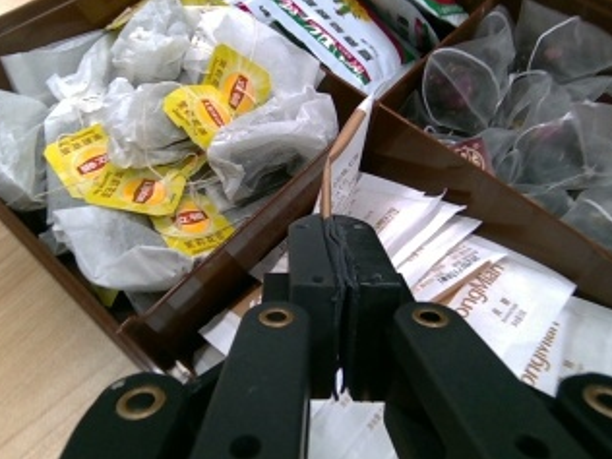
For the spot at pixel (136, 97) versus the spot at pixel (396, 159), closer to the camera is the spot at pixel (136, 97).
From where the picture was taken, the spot at pixel (150, 97) is about 154 mm away.
Measured from the camera, the spot at pixel (181, 39) is 170 mm away.
The spot at pixel (405, 248) appears at a camera distance of 156 mm.
The camera depth at the spot at pixel (188, 221) is 157 mm.
The range from the camera to the spot at pixel (59, 440) is 147 mm.
